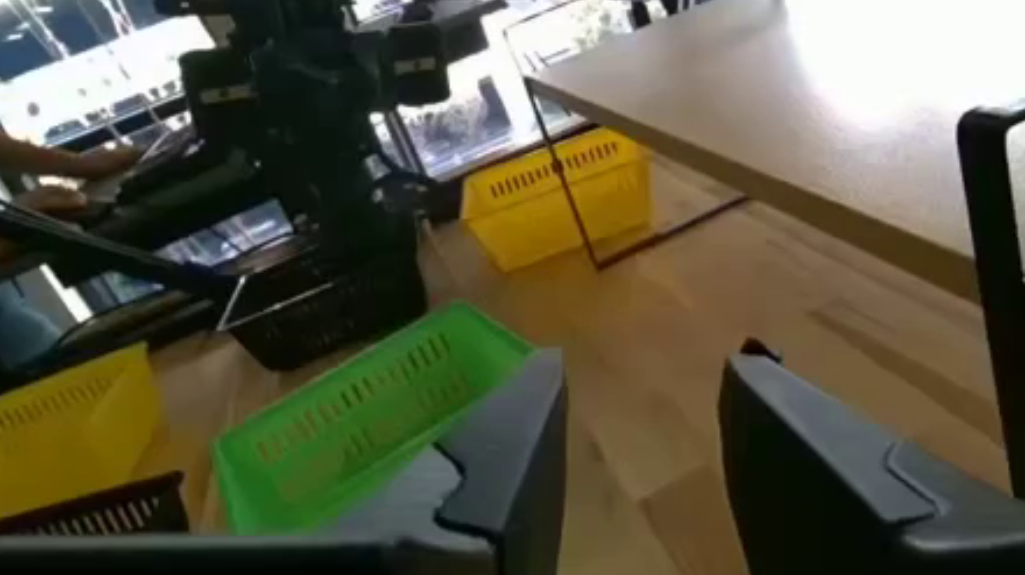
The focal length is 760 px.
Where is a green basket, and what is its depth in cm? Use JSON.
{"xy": [315, 452], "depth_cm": 40.9}
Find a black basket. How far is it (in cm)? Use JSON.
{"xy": [310, 306], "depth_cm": 56.8}
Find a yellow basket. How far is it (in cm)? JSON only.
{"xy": [518, 215], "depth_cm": 58.6}
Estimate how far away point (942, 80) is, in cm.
25.5
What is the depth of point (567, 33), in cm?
299.9
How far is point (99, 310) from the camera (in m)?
0.817
